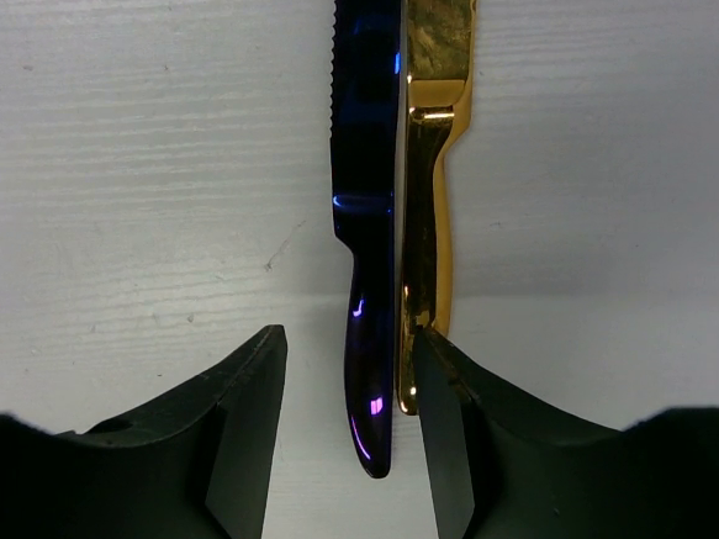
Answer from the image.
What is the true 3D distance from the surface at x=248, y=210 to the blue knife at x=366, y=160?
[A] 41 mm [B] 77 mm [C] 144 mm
A
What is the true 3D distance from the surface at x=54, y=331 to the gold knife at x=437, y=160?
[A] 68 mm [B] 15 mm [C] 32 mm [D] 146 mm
D
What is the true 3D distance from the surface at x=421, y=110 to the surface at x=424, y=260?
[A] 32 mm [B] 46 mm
B
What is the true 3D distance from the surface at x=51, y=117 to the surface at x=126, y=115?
23 mm
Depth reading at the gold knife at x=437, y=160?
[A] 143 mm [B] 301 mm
A
